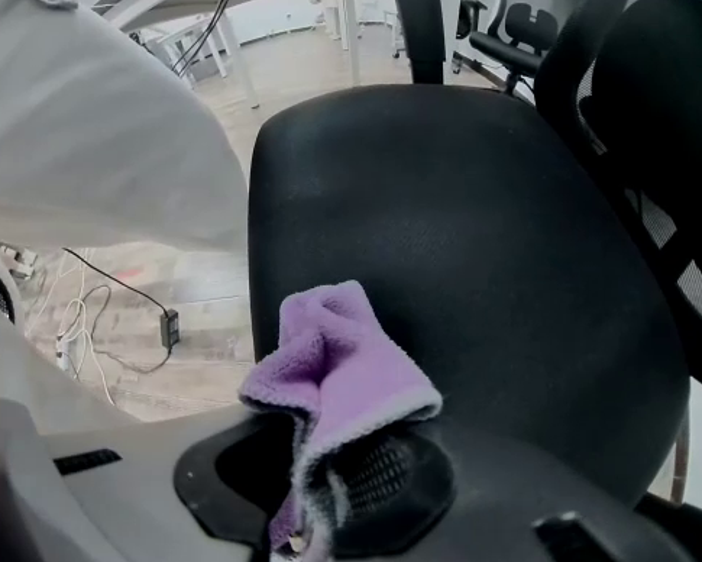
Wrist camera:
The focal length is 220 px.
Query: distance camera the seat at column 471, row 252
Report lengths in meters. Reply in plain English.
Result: In camera coordinates, the seat at column 471, row 252 has a depth of 0.147 m.
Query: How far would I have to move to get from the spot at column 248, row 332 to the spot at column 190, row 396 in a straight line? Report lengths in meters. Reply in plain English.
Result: Measured in 3D, the distance from the spot at column 248, row 332 to the spot at column 190, row 396 is 0.261 m.
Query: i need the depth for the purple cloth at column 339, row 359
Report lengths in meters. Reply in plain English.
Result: The image puts the purple cloth at column 339, row 359 at a depth of 0.095 m.
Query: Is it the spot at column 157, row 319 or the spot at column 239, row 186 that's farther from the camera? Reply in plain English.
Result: Between the spot at column 157, row 319 and the spot at column 239, row 186, the greater distance from the camera belongs to the spot at column 157, row 319.
